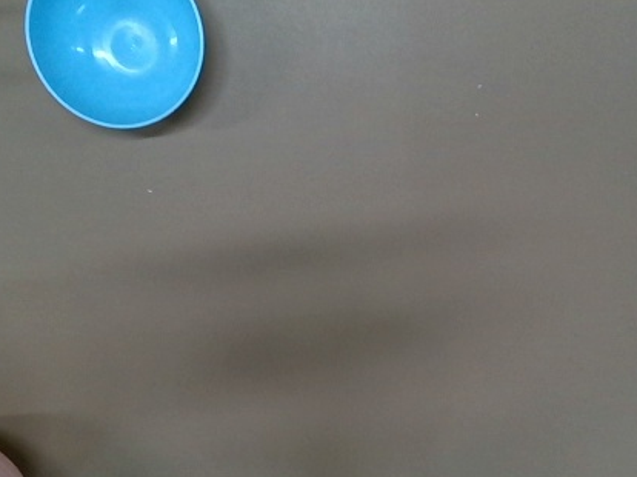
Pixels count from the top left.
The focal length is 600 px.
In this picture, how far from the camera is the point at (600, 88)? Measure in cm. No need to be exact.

54 cm.

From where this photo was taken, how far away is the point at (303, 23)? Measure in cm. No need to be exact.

52 cm.

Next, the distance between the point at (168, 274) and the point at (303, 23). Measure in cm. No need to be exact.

26 cm.

